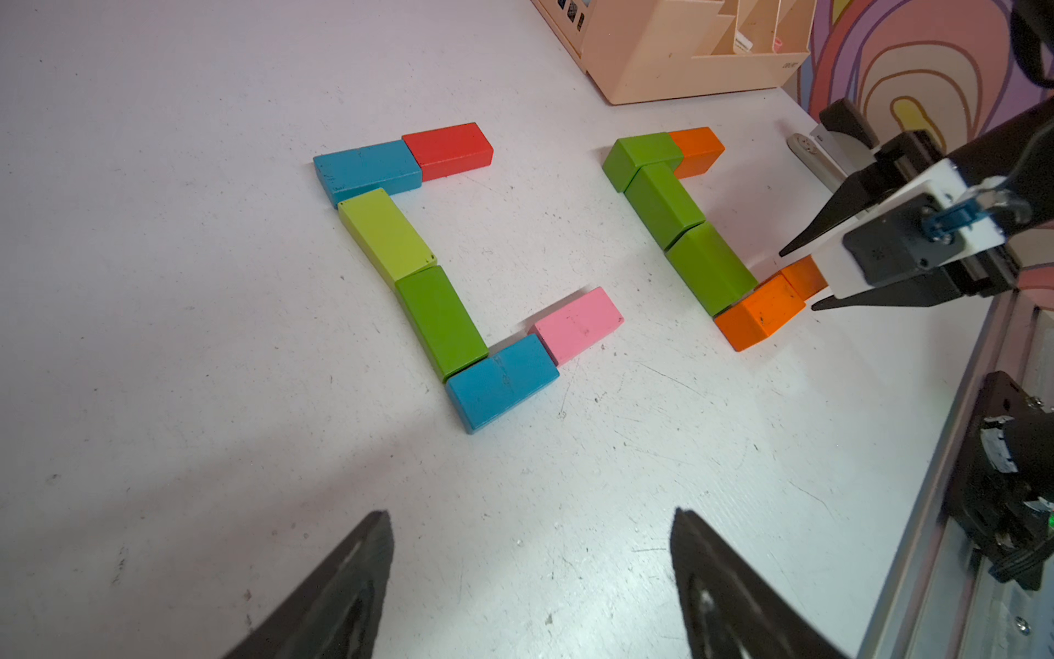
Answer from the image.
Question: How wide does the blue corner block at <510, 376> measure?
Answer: 1 inch

